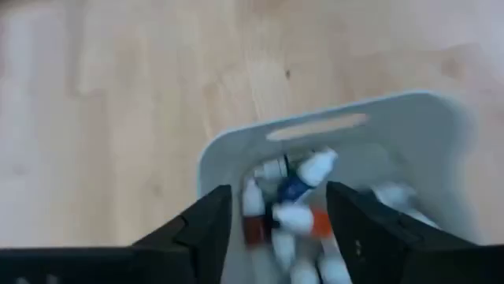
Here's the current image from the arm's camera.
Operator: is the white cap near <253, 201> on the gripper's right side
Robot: no
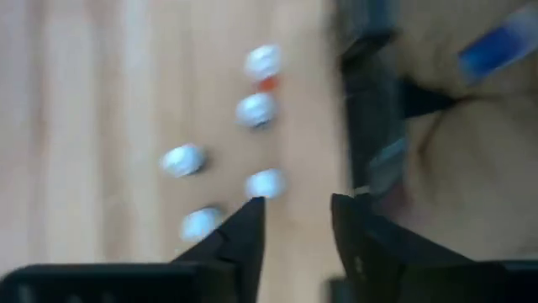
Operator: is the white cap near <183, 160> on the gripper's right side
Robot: no
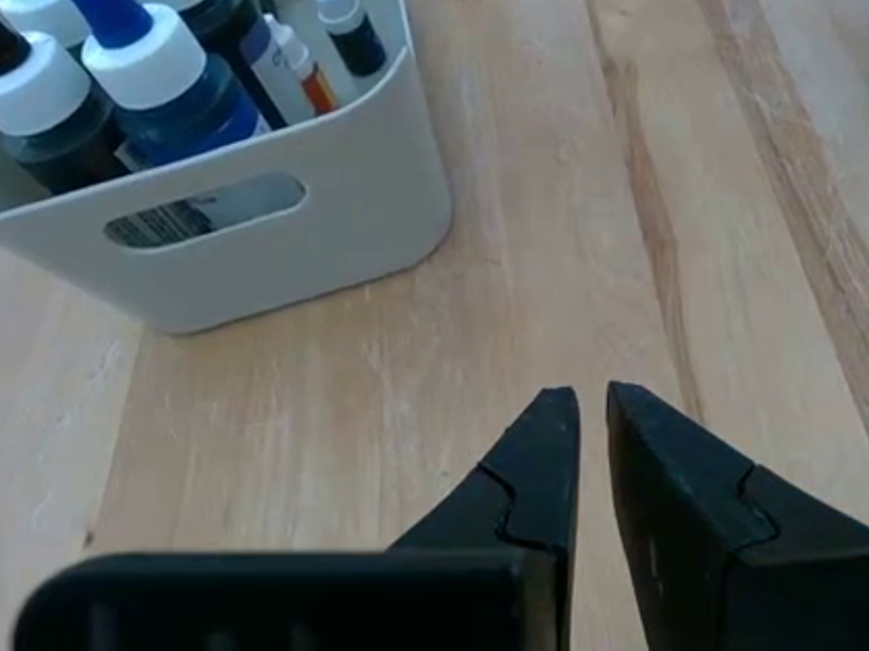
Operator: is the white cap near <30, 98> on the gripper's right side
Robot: no
